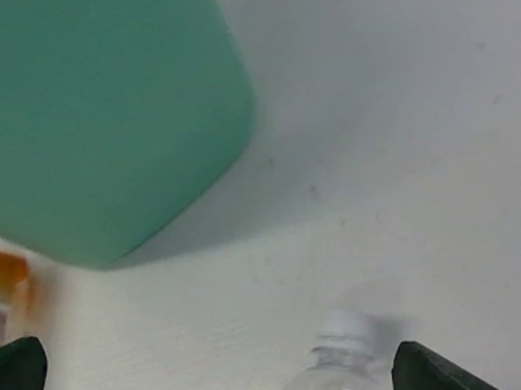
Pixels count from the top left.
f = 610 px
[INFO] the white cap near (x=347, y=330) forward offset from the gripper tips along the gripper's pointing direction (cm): 10
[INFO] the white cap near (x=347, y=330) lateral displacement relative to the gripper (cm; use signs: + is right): 6
